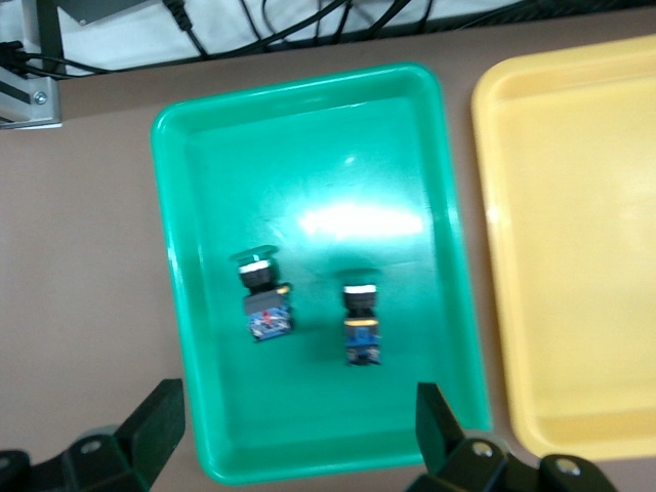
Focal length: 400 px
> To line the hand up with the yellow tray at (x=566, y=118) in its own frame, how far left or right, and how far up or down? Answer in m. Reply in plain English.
The alignment correction needed for the yellow tray at (x=566, y=118) in the tool frame is 0.219m to the right and 0.151m up.
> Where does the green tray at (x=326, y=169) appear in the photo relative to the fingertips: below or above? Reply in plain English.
The green tray at (x=326, y=169) appears above the fingertips in the photo.
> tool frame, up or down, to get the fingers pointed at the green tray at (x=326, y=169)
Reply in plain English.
In the gripper frame, the vertical direction toward the green tray at (x=326, y=169) is up.
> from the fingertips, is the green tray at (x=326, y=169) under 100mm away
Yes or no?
No
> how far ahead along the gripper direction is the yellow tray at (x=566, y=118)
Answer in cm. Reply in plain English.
Counting only the direction the gripper points, the yellow tray at (x=566, y=118) is ahead of the jaw tips by 19.7cm.
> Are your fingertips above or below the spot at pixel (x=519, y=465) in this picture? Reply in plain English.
The fingertips appear above the spot at pixel (x=519, y=465) in the picture.
